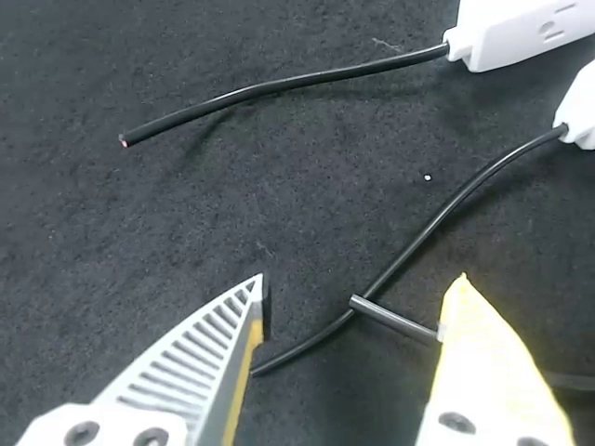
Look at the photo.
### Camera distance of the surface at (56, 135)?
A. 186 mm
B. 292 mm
A. 186 mm

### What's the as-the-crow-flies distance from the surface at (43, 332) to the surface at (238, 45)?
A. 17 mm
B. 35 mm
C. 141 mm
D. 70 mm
C. 141 mm

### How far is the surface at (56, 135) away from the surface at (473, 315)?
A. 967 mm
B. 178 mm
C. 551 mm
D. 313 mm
B. 178 mm

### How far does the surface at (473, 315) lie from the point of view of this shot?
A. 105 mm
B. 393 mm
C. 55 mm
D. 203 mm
A. 105 mm

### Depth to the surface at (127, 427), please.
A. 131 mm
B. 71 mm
B. 71 mm

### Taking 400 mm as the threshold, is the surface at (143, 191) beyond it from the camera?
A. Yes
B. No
B. No

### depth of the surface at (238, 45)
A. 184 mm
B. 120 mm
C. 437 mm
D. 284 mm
A. 184 mm

